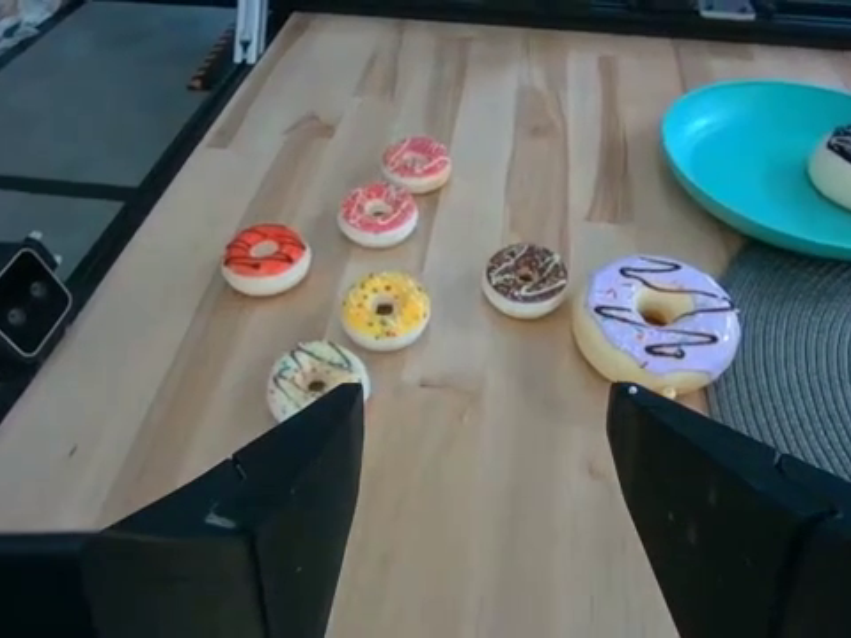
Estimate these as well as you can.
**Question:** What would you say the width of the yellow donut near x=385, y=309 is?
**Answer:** Approx. 46 mm

